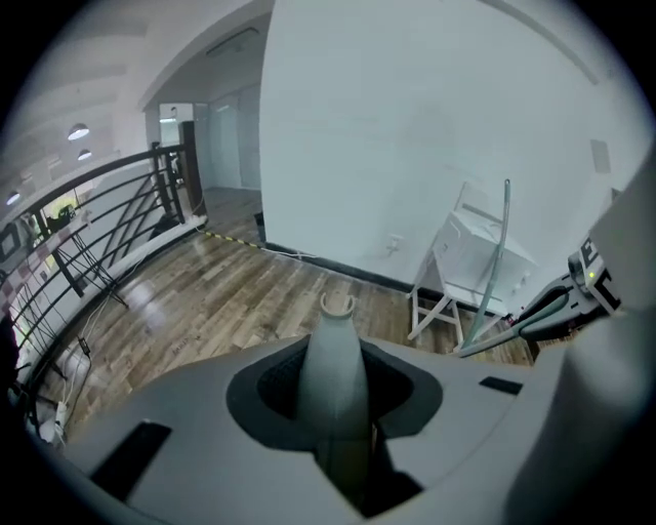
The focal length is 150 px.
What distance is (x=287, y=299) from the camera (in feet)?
3.17

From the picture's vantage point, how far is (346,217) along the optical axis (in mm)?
978

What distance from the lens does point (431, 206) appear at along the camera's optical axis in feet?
2.50

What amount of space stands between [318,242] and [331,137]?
0.70m

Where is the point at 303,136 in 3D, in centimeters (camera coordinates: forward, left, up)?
(77.3, 15.8, 74.0)

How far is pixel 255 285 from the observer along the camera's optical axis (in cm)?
102.1

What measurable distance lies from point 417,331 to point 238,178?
4408 millimetres

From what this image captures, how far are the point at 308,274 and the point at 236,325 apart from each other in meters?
0.61

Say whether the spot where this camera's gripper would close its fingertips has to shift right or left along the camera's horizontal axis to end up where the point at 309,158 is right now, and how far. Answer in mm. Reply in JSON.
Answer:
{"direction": "left", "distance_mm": 139}

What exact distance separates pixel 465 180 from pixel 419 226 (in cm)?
36.7

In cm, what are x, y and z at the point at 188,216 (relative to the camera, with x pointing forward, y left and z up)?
(149.8, 178.5, 55.2)

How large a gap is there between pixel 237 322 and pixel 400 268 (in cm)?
110.2

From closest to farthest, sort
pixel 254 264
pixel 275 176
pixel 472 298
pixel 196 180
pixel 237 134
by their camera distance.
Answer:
pixel 472 298 < pixel 275 176 < pixel 254 264 < pixel 196 180 < pixel 237 134

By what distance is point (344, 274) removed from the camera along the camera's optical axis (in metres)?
1.22

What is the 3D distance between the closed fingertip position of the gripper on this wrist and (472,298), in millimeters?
761

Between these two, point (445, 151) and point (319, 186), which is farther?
point (319, 186)

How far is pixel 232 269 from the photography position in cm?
111.6

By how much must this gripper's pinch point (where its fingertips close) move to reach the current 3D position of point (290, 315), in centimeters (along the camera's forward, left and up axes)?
(76.6, 24.5, -27.1)

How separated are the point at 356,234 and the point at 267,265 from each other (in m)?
0.75

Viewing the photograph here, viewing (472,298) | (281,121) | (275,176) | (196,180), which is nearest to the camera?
(472,298)

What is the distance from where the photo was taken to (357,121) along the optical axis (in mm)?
647

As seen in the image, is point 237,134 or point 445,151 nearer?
point 445,151

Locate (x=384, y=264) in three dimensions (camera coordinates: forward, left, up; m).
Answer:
(1.063, -0.386, -0.023)

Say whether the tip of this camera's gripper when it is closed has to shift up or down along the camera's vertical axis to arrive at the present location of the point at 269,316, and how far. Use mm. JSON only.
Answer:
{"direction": "down", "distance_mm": 275}

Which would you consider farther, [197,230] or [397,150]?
[197,230]

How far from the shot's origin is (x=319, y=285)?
1100 millimetres

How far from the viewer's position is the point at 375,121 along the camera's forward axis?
2.034 ft
